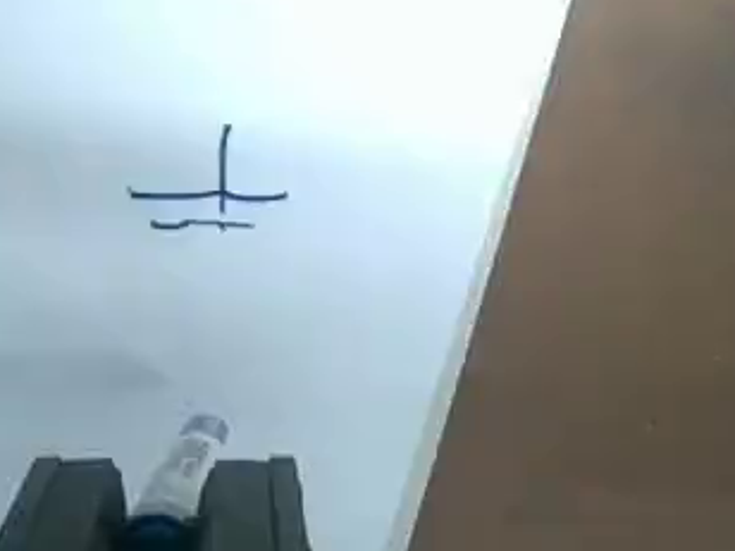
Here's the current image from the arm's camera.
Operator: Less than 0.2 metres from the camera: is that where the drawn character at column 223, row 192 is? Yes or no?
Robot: No
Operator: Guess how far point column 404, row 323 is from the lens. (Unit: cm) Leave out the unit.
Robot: 36
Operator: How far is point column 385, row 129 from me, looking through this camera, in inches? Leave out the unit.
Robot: 13
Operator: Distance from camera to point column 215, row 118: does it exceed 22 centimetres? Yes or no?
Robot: Yes
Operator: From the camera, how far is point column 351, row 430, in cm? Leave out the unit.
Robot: 37
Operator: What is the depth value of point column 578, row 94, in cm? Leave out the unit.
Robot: 36
